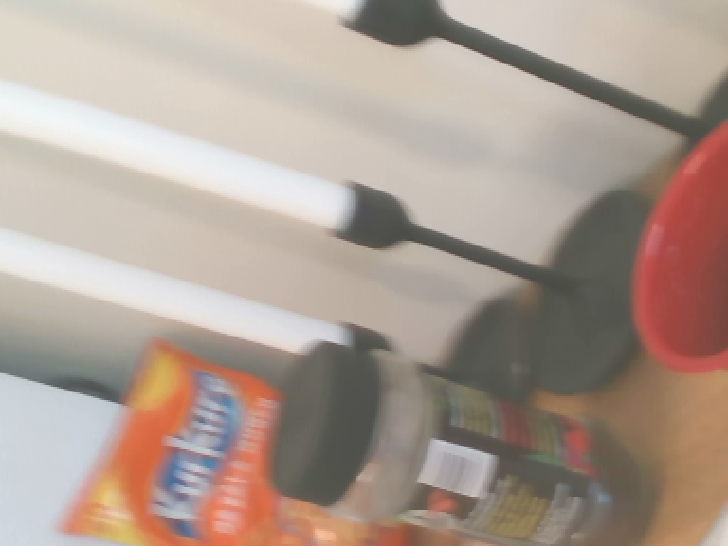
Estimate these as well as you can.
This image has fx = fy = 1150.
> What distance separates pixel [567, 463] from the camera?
Depth: 45.0 centimetres.
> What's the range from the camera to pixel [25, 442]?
The camera is 72.2 centimetres from pixel [25, 442].
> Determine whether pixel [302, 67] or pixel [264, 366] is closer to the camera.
Pixel [302, 67], by the look of it.
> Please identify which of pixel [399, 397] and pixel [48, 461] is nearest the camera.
Looks like pixel [399, 397].
